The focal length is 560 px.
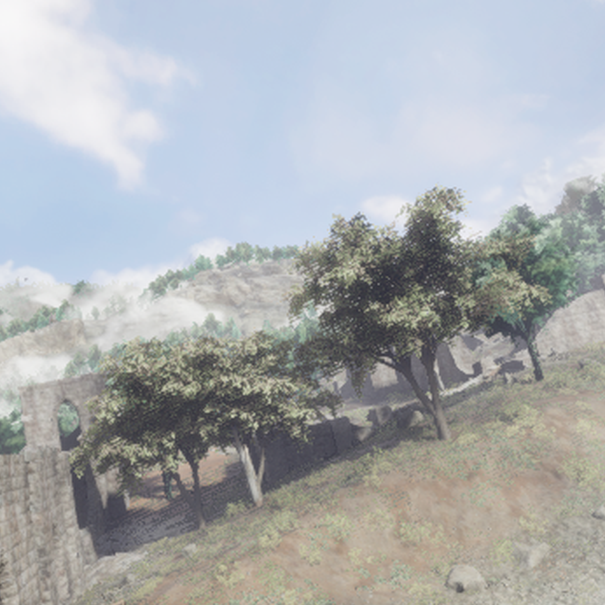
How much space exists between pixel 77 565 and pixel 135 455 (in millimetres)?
5442

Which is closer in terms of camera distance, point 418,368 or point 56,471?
point 56,471

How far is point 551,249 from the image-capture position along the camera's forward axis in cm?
3461

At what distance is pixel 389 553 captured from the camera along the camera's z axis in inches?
829

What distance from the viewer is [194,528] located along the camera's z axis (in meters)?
29.9

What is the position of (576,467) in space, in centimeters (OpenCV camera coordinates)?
(1130, 695, 2444)

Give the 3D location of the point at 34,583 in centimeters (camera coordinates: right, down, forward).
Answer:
(-898, 934, 1800)

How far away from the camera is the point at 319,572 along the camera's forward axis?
757 inches

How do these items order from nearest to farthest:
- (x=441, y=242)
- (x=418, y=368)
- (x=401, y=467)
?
1. (x=401, y=467)
2. (x=441, y=242)
3. (x=418, y=368)

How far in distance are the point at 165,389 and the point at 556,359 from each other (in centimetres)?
2897

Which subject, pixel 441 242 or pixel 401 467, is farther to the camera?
pixel 441 242

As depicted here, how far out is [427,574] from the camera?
1992 cm

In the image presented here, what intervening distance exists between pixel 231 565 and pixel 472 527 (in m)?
9.35

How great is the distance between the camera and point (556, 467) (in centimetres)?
2470

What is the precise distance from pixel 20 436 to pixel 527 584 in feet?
144

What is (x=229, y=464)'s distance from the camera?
4742 centimetres

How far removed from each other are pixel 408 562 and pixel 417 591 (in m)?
1.87

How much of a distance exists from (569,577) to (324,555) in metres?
7.91

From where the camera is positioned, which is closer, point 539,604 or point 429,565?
point 539,604

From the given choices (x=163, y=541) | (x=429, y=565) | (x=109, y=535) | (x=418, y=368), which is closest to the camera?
(x=429, y=565)

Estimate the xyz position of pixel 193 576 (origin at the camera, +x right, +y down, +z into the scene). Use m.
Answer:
(-3.90, 9.55, 19.32)

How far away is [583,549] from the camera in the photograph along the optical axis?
66.0 ft

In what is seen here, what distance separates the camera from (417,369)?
56.8m
